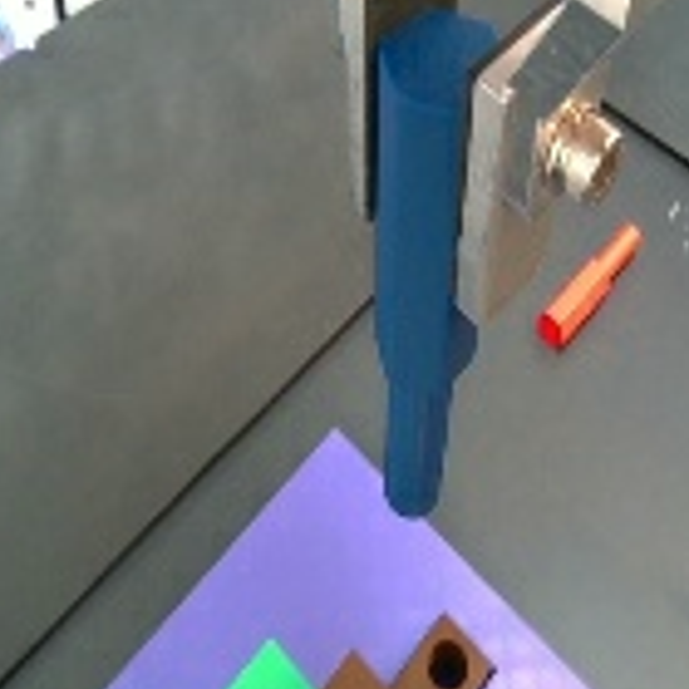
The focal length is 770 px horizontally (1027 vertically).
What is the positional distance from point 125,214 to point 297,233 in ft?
0.37

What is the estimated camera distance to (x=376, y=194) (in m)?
0.15

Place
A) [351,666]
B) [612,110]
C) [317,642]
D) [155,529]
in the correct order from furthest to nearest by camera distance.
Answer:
[612,110] > [155,529] > [317,642] > [351,666]

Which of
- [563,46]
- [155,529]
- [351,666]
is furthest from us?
[155,529]

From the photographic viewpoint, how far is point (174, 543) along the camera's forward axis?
463mm

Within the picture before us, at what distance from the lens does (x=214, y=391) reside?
1.589 feet

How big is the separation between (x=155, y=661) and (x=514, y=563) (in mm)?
205

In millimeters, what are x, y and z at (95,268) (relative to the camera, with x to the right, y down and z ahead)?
(-141, -32, 449)

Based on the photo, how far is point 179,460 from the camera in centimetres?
47.2

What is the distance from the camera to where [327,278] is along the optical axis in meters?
0.53

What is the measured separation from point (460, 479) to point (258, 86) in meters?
0.23

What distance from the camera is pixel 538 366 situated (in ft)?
1.70

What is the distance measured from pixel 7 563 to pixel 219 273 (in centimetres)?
17.2

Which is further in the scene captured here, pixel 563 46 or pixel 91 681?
pixel 91 681

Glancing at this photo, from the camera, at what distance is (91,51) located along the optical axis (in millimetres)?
449

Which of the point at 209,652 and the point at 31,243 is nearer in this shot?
the point at 209,652

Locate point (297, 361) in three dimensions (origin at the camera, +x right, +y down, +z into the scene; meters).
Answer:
(-0.030, 0.009, 0.514)

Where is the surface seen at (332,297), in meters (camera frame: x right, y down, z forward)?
(-0.008, -0.023, 0.528)

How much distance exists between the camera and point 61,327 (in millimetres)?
440

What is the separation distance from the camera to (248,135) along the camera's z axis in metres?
0.50

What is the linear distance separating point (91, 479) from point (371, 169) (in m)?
0.34

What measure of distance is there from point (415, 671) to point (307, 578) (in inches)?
2.69

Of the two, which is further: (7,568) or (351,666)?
(7,568)
